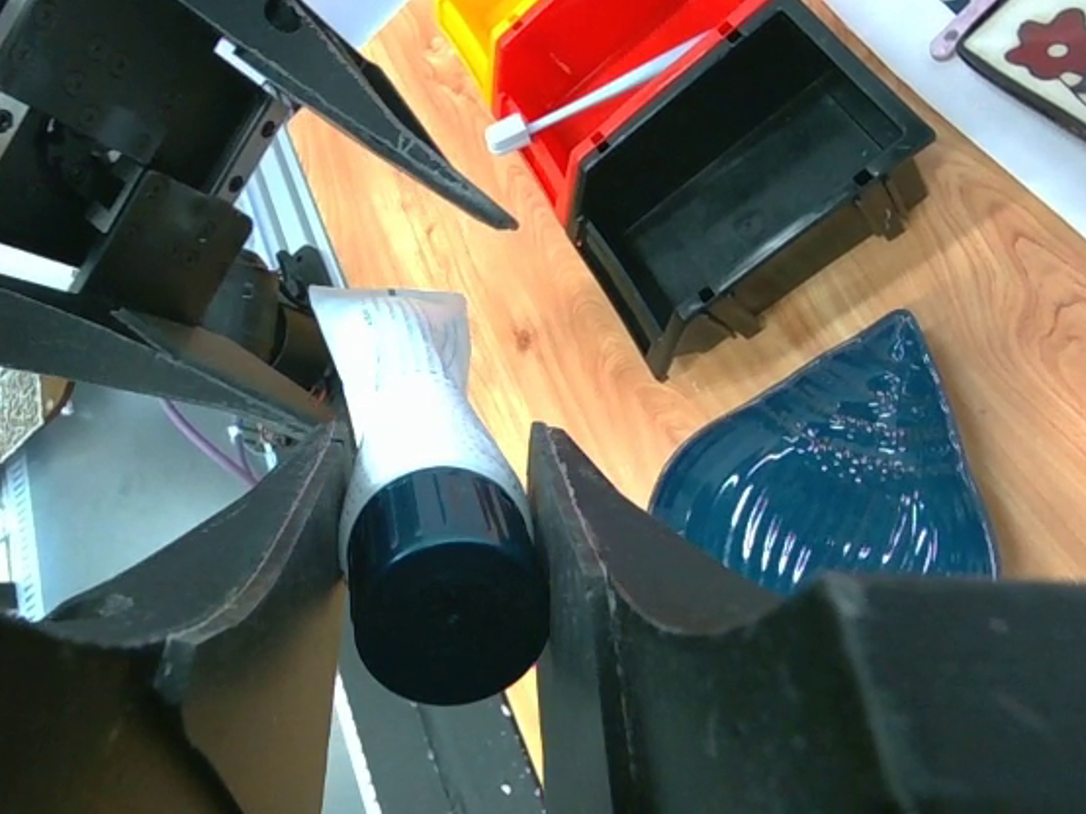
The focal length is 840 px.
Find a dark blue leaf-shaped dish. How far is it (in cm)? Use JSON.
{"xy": [816, 486], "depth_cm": 42.1}
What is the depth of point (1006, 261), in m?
0.415
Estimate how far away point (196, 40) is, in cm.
21.4
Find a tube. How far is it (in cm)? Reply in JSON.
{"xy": [449, 584], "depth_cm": 10.6}
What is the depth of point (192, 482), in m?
0.747
